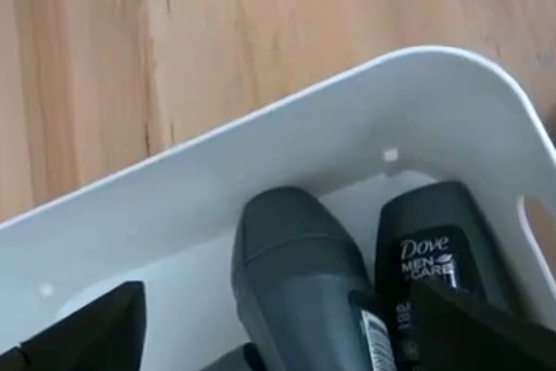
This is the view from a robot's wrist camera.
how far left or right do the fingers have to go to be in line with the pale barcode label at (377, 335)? About 26 mm right.
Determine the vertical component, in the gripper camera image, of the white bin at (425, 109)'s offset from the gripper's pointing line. Looks like 35 mm up.
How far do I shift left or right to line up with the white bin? Just about 41 mm right.
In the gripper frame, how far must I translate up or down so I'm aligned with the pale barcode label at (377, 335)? Roughly 20 mm down.
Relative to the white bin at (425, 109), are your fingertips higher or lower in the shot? In the shot, the fingertips appear lower than the white bin at (425, 109).
